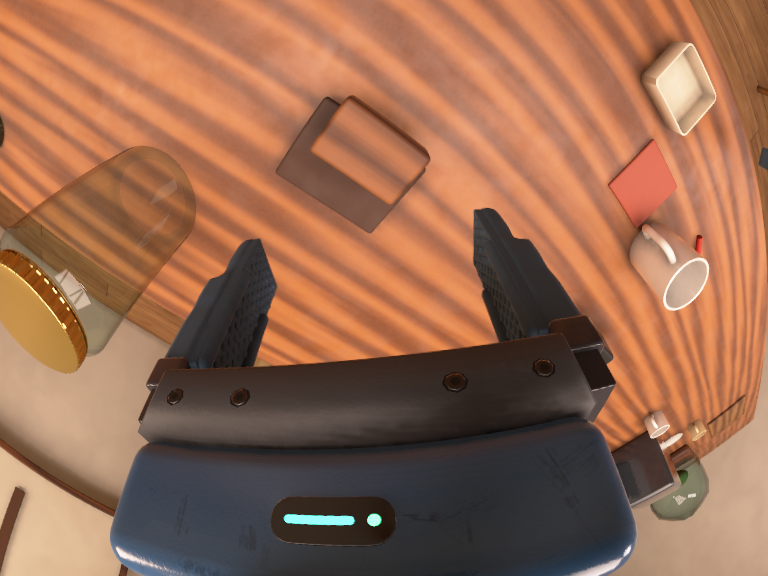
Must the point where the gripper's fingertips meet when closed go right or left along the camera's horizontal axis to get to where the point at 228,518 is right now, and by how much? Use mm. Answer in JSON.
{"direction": "left", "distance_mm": 18}

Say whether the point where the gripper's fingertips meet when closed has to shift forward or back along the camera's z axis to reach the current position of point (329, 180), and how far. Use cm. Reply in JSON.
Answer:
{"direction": "forward", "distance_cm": 19.4}

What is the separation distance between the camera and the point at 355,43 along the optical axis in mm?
273

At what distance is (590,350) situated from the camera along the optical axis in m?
0.07

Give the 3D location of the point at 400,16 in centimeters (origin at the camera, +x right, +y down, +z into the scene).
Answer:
(1.6, -26.0, 25.5)

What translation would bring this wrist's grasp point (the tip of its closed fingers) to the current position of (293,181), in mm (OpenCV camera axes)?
(-90, -96, 193)

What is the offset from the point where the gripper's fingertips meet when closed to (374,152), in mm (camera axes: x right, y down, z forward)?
(-1, -98, 124)

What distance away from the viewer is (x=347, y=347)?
20.79 inches

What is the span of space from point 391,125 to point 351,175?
0.186 feet

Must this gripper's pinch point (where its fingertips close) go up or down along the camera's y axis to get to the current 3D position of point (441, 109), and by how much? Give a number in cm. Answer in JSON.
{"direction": "up", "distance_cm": 16.6}

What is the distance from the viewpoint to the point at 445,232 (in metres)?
0.41

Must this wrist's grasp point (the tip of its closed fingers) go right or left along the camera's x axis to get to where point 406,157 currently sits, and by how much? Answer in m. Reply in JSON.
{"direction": "right", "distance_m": 0.026}

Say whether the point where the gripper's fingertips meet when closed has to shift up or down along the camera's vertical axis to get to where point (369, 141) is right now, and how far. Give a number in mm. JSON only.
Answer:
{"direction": "up", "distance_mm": 106}

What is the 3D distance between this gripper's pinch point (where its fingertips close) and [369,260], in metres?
0.28

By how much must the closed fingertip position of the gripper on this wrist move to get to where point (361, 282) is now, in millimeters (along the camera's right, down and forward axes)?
(-23, 10, 298)

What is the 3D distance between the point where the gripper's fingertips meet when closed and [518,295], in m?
0.08

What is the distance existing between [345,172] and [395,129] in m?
0.06

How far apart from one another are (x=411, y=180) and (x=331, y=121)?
87mm

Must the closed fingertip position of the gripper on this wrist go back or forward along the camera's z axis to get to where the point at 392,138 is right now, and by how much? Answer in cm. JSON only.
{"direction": "forward", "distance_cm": 11.7}

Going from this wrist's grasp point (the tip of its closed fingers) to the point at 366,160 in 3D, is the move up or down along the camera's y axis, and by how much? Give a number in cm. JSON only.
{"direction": "up", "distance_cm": 9.3}
